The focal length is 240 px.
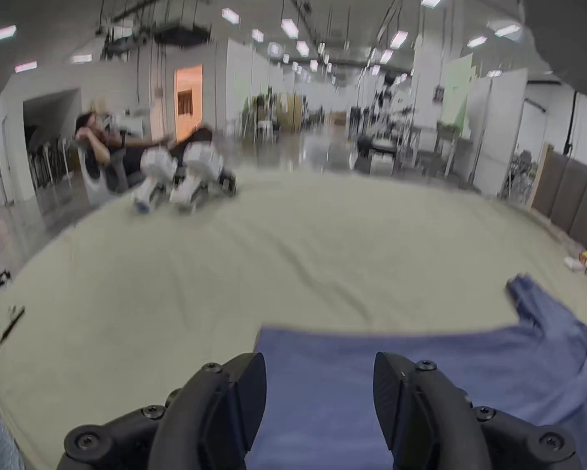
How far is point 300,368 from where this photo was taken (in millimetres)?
245

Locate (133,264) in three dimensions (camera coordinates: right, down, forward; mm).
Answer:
(-354, 58, 444)

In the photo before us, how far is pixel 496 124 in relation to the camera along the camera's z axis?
6.710ft

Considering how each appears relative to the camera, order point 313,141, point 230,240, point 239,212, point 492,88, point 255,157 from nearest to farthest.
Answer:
point 230,240
point 239,212
point 492,88
point 255,157
point 313,141

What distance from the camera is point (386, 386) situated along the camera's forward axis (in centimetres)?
8.8

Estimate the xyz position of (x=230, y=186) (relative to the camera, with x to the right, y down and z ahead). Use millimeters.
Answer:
(-214, -164, 771)

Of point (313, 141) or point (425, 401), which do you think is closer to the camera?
point (425, 401)

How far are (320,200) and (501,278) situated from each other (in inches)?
22.66

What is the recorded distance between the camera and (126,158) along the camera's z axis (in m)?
1.25

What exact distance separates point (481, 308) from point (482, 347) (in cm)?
12.8

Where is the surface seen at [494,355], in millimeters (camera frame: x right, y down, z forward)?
(290, 173, 227)

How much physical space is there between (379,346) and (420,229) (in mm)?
460

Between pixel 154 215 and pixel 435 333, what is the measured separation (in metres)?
0.79

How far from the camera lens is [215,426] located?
0.06 meters

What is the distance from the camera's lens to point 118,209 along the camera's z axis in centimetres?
72.7

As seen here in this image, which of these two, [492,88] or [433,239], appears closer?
[433,239]

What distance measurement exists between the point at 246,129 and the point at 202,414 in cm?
662.8

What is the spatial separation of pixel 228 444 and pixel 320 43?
8067mm

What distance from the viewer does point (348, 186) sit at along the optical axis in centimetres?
89.2

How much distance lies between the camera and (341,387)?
22.0 cm

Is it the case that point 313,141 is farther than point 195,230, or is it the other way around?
point 313,141

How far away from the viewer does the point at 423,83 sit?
14.027ft

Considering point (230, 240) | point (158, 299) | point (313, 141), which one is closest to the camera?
point (158, 299)
